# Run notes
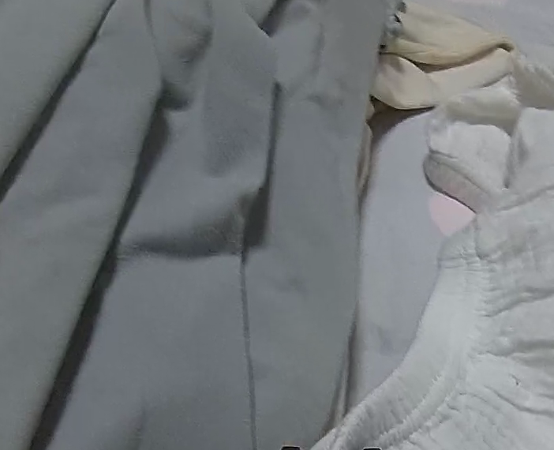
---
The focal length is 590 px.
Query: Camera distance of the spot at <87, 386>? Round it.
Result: Roughly 15 centimeters
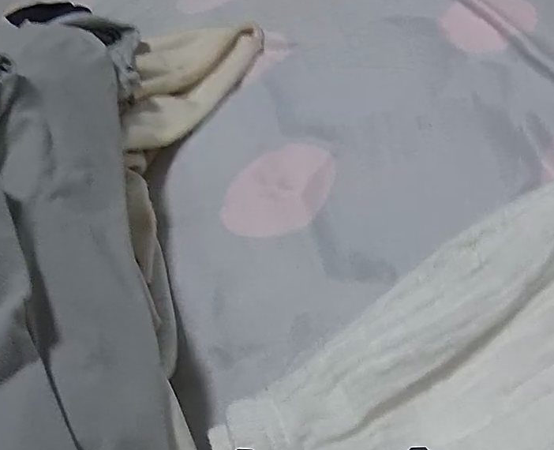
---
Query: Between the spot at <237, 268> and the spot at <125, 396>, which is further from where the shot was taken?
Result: The spot at <237, 268>
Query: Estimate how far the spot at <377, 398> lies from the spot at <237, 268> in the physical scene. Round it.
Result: Roughly 12 centimeters
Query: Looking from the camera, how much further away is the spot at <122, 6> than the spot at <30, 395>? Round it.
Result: Roughly 41 centimeters
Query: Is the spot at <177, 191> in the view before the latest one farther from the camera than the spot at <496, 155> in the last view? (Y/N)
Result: N
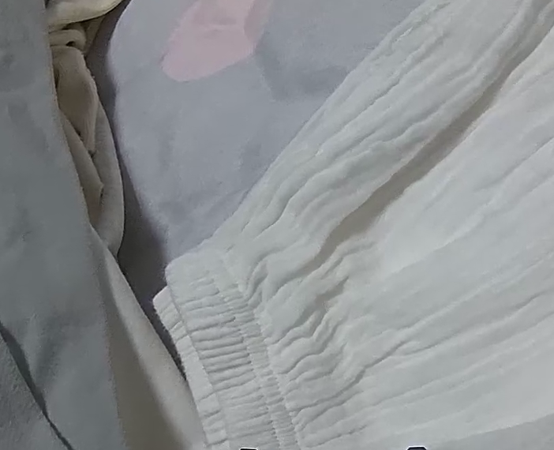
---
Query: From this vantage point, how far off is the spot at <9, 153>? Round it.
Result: Roughly 22 centimeters
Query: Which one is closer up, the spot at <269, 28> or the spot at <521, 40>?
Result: The spot at <521, 40>
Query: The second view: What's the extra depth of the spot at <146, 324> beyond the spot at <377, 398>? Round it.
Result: Roughly 4 centimeters
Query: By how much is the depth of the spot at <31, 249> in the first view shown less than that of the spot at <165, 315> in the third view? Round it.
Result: 3 centimeters
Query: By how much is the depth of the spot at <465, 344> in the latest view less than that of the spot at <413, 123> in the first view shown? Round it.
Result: 20 centimeters
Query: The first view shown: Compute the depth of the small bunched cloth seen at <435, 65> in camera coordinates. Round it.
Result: Roughly 40 centimeters
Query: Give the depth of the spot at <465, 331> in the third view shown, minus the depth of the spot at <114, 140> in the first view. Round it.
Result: -3 centimeters
